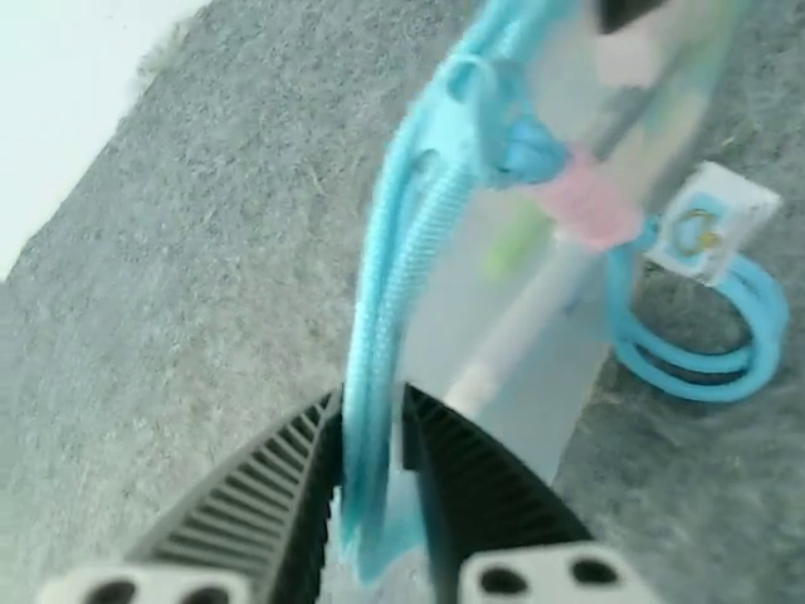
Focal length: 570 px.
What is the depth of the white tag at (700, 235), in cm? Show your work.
Actual size: about 3.4 cm
Opposite edges: (673, 271), (744, 179)
Apparent size = sqrt((744 - 673)^2 + (271 - 179)^2) = 116 px
Depth = focal length * actual size / apparent size = 570 * 3.4 / 116 = 16.7 cm
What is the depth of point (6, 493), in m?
0.30
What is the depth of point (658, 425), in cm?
17.4
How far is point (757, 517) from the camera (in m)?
0.16
